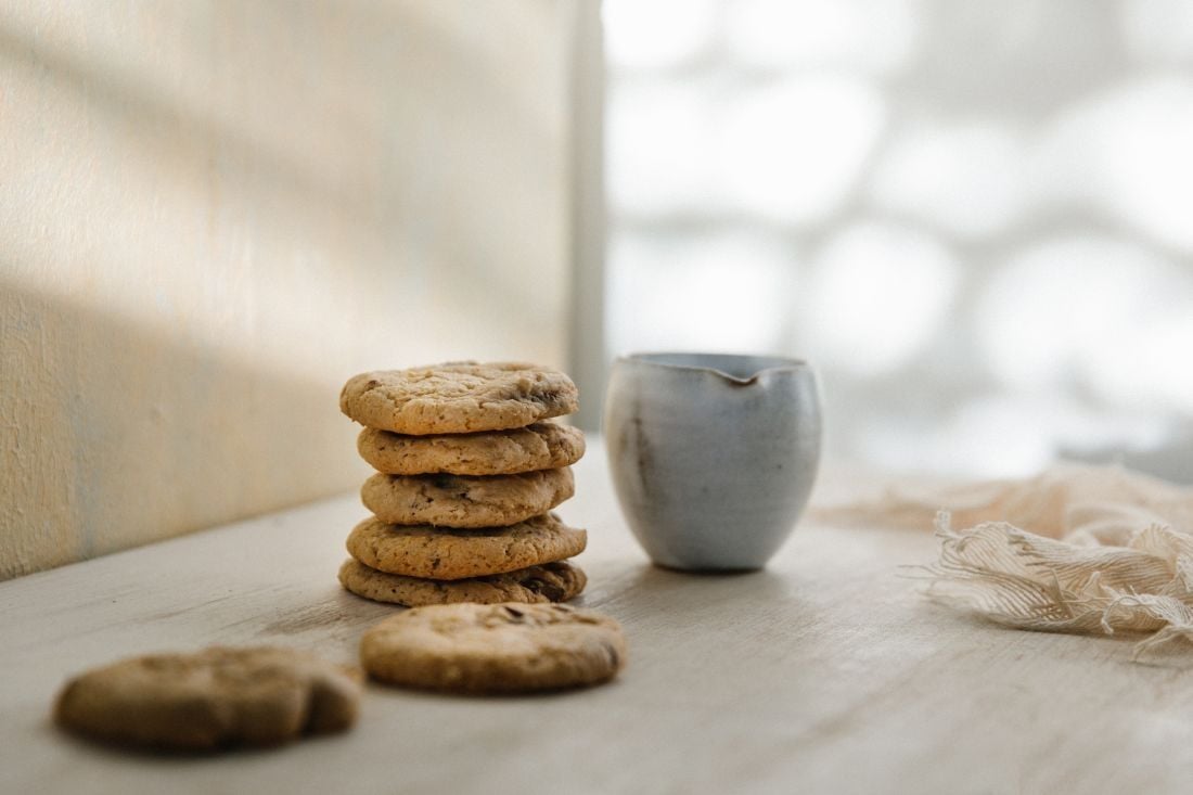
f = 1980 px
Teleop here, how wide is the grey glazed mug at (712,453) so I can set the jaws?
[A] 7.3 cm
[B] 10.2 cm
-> A
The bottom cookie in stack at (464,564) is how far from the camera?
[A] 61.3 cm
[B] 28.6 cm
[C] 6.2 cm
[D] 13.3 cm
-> A
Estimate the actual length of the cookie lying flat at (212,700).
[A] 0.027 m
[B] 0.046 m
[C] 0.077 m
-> C
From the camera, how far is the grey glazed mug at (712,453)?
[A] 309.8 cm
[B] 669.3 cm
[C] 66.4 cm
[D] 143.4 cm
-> C
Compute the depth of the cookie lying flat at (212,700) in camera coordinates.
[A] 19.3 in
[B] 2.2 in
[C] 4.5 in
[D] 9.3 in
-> A
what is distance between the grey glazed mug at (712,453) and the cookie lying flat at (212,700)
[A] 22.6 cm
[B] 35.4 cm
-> A
